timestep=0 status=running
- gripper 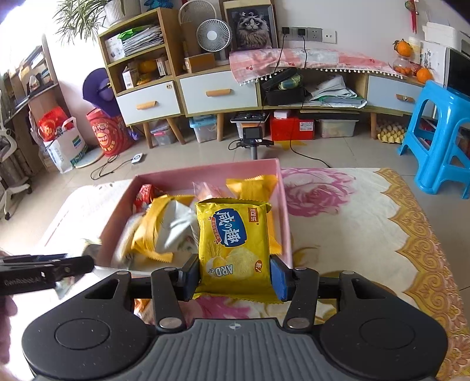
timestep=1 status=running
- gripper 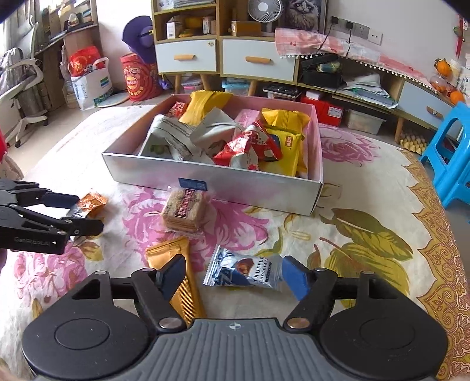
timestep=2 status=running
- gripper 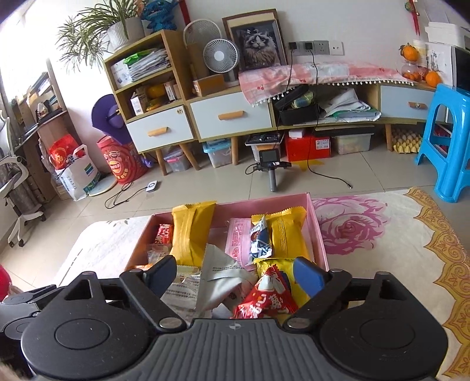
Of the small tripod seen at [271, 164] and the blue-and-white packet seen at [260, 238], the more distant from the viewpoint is the small tripod.
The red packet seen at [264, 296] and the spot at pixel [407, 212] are 11.0 in apart.
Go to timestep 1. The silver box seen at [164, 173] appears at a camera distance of 8.7 in.
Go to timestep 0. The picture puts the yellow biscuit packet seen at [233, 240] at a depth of 5.2 in.
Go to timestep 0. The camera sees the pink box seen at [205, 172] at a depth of 13.8 in.
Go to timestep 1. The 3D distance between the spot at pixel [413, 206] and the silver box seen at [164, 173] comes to 12.8 in.
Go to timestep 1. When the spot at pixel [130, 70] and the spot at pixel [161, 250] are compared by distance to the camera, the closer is the spot at pixel [161, 250].
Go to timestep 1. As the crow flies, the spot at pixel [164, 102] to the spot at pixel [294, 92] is 33.9 in.
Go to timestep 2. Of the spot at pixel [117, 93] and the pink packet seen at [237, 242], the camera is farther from the spot at pixel [117, 93].
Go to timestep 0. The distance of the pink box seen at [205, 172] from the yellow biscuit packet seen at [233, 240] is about 9.3 in.
